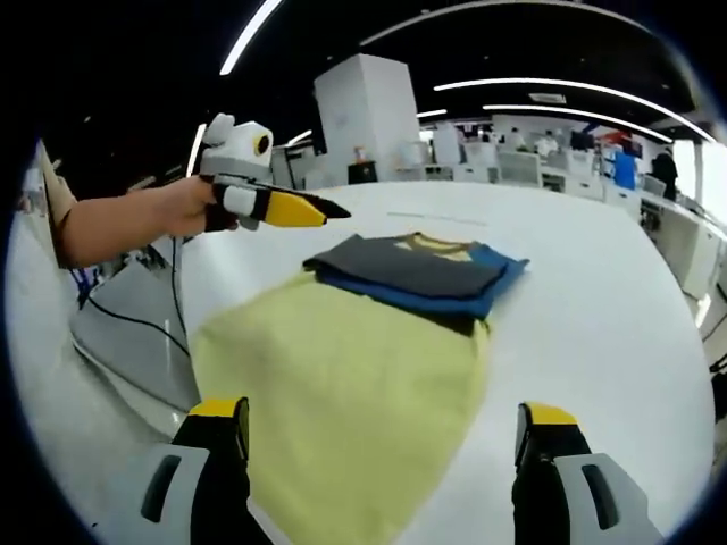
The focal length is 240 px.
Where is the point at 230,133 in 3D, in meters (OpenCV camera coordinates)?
(-0.155, -0.167, 0.182)

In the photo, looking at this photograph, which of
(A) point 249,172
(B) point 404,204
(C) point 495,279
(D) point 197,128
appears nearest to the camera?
(A) point 249,172

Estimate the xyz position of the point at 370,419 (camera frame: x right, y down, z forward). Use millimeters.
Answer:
(-3, 92, 154)

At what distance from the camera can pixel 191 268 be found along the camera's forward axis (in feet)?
2.053

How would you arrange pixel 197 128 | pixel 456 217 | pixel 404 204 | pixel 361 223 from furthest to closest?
pixel 197 128, pixel 404 204, pixel 361 223, pixel 456 217

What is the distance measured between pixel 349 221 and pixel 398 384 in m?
0.532

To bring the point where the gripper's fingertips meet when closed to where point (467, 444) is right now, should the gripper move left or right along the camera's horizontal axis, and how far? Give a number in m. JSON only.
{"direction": "right", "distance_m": 0.047}

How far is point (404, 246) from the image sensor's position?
40.0cm

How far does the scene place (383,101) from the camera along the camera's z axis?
2.626 meters

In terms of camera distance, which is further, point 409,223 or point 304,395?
point 409,223

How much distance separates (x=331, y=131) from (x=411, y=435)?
13.061 feet

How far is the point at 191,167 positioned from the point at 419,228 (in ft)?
18.763

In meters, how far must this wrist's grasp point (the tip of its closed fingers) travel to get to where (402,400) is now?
0.044

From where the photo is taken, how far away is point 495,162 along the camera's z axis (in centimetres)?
185.3

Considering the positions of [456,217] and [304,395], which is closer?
[304,395]

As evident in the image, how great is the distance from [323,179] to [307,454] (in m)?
2.658

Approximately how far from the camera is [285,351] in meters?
0.230

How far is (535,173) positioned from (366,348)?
7.426 ft

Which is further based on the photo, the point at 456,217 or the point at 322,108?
the point at 322,108

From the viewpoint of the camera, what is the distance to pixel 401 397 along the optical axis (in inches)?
6.48

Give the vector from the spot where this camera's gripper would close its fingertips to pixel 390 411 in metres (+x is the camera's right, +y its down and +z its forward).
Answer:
(-0.001, 0.031, 0.029)

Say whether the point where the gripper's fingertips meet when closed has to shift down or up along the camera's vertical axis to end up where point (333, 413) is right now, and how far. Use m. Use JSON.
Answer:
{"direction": "down", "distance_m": 0.038}

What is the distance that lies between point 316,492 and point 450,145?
277.5 cm

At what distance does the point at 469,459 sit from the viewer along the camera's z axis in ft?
0.373

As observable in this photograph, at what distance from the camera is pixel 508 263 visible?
0.921 feet

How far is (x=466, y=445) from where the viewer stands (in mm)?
122

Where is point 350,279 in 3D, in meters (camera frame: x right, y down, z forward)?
(-0.034, -0.013, 0.329)
